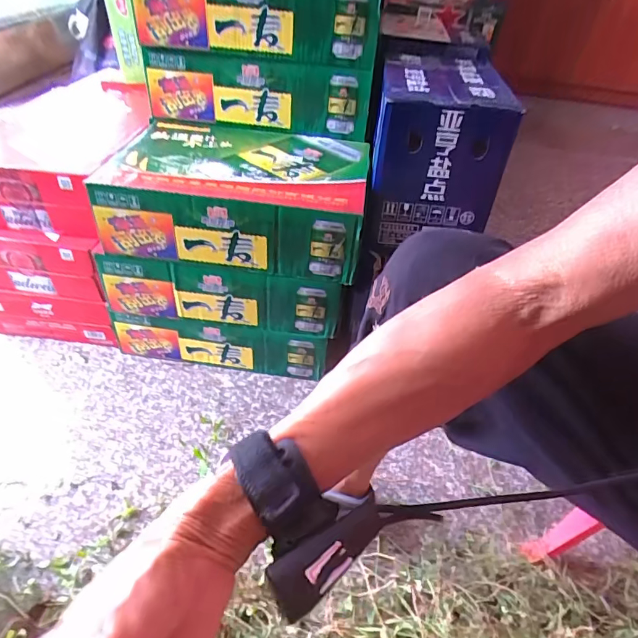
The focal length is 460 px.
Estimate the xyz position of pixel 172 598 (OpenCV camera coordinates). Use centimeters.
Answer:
(-6.8, 13.0, 21.6)

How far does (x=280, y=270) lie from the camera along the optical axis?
727mm

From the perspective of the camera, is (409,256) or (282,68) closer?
(409,256)

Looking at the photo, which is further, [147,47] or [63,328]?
[63,328]

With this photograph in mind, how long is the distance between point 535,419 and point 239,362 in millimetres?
631

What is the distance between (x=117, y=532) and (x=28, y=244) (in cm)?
49.6

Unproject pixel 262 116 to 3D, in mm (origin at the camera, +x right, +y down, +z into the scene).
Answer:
(-107, -381, 872)

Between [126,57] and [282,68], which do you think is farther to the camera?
[126,57]

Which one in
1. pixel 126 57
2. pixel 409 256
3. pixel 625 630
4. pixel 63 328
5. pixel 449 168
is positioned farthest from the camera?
pixel 126 57

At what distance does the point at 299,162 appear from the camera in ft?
2.555

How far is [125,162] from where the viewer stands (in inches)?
29.19

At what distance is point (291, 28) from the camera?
776mm

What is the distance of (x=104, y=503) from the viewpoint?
68.5 cm

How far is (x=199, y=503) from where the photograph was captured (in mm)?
240

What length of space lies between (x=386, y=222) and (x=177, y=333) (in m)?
0.428

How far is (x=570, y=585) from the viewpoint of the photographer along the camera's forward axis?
0.568 m

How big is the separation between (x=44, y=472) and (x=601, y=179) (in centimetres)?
235.6

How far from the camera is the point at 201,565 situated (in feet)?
0.758

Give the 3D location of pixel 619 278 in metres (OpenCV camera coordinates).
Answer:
(0.148, -0.020, 0.226)

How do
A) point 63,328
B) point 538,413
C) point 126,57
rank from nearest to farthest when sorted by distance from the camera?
point 538,413 → point 63,328 → point 126,57

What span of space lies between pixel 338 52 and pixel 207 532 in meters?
0.795

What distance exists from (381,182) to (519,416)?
1.903 feet

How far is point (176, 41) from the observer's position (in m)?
0.808
